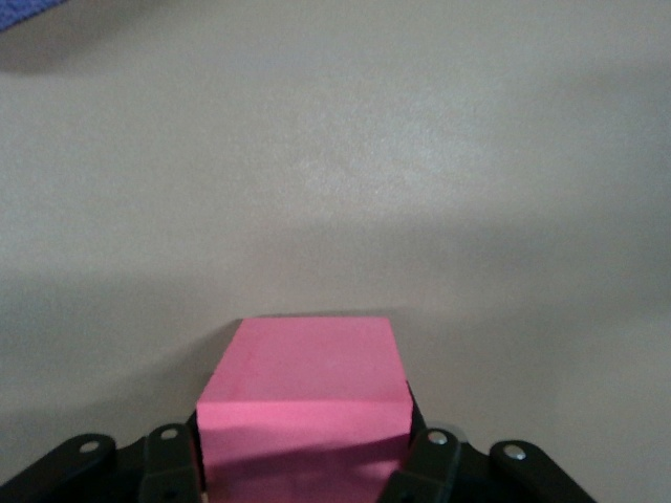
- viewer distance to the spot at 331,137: 181 mm.
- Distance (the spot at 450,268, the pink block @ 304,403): 116 mm.
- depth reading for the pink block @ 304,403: 111 mm.
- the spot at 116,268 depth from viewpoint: 160 mm.
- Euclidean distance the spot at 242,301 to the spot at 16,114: 108 mm.
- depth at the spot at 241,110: 169 mm.
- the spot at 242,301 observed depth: 175 mm.
